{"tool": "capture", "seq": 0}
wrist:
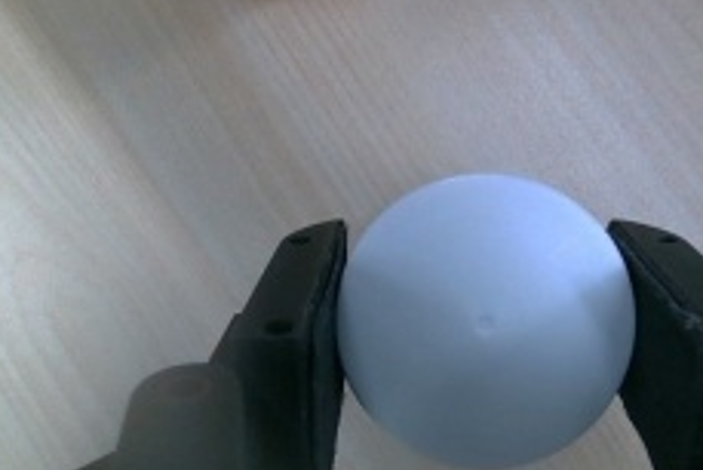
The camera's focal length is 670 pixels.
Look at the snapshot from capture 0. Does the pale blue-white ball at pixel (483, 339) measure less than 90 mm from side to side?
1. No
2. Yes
2
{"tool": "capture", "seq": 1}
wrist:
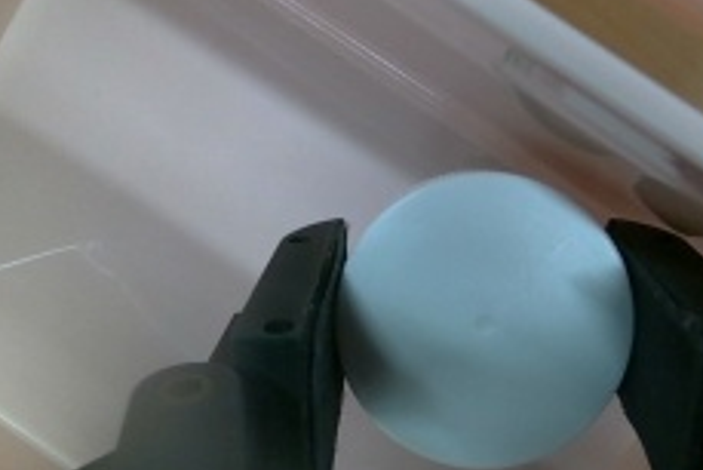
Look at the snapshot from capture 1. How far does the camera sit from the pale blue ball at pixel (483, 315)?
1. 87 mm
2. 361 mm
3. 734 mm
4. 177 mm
1
